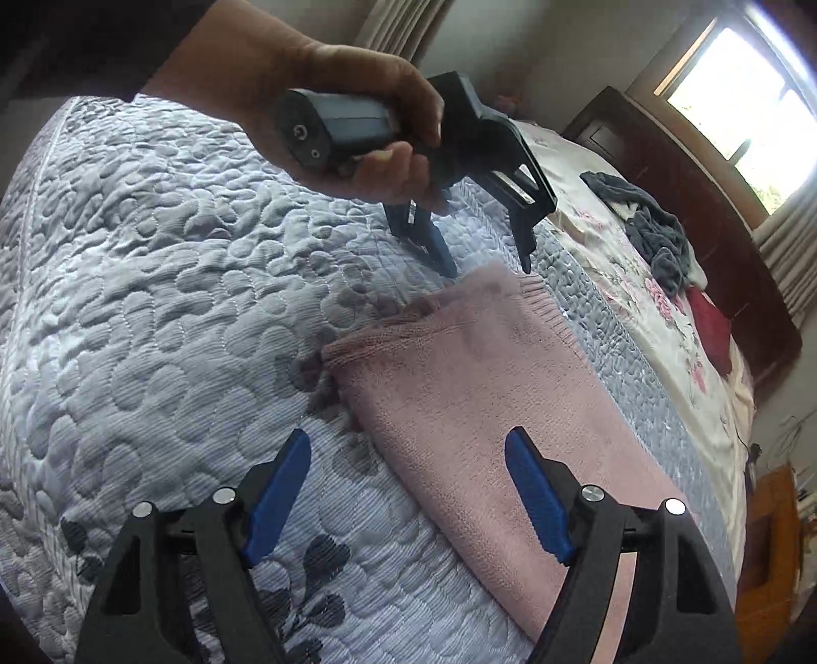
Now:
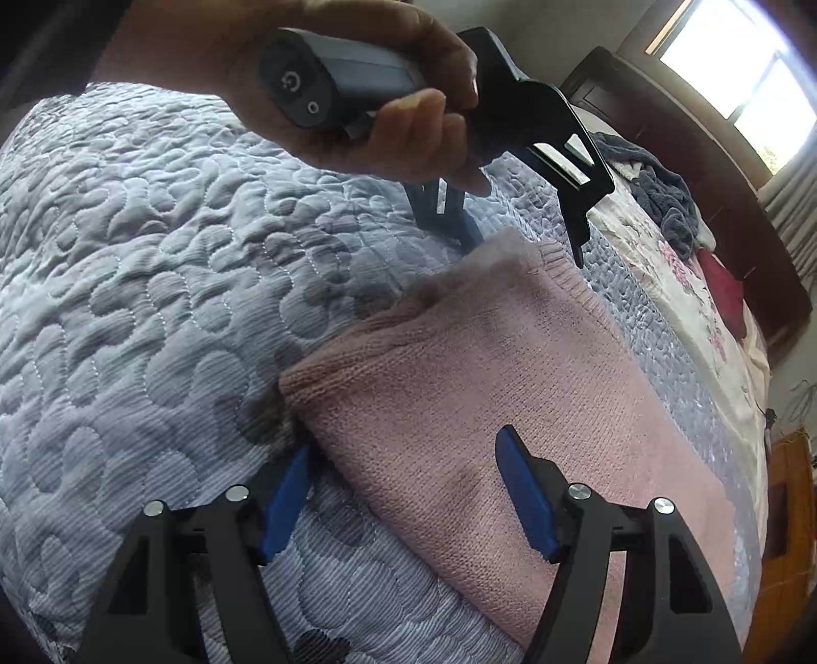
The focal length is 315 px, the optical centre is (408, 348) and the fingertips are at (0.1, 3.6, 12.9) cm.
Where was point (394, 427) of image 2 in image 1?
[397, 390]
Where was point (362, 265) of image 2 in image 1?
[379, 282]
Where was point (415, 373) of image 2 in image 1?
[413, 357]
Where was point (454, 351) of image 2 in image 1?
[442, 347]
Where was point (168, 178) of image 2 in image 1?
[230, 194]
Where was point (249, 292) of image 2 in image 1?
[299, 292]
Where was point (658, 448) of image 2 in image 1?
[623, 459]
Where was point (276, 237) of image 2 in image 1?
[317, 254]
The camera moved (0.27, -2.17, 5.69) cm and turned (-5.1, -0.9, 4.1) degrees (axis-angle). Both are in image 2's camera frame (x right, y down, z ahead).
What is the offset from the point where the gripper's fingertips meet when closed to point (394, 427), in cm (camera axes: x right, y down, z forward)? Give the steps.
Match in image 1: (397, 390)
Lens distortion: small
With the camera's turn undone = (397, 390) rotated by (5.1, 0.9, -4.1) degrees = (404, 362)
Disparity in y = 362 - 427 = -65 px
Pixels from centre = 362 - 348 = 14 px
Depth = (focal length * move down - pixels from centre * move ahead) / disparity = (315 * (-2.17) - 14 * 5.69) / (-65) = (-683.55 - 79.66) / (-65) = -763.21 / (-65) = 11.7 cm
Right of the camera: about -0.6 cm
Down from the camera: about 3.1 cm
Offset = (right, down, depth) - fingertips = (-0.6, 3.1, 11.7) - (0.1, 3.6, 12.9) = (-0.7, -0.5, -1.2) cm
Between the fingers? yes
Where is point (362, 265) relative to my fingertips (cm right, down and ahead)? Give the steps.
Match in image 1: (379, 282)
Lens distortion: small
With the camera's turn undone = (379, 282) rotated by (5.1, 0.9, -4.1) degrees = (378, 254)
Disparity in x = 378 - 362 = 16 px
Pixels from centre = 378 - 408 = -30 px
Depth = (focal length * move right - pixels from centre * move ahead) / disparity = (315 * 0.27 - (-30) * 5.69) / 16 = (85.05 - (-170.7)) / 16 = 255.75 / 16 = 16.0 cm
Right of the camera = (x - centre x) * depth / focal length = (362 - 408) * 16.0 / 315 = -2.3 cm
Down from the camera = (y - centre y) * depth / focal length = (265 - 348) * 16.0 / 315 = -4.2 cm
Offset = (right, down, depth) - fingertips = (-2.3, -4.2, 16.0) - (0.1, 3.6, 12.9) = (-2.4, -7.8, 3.1) cm
Between the fingers? no
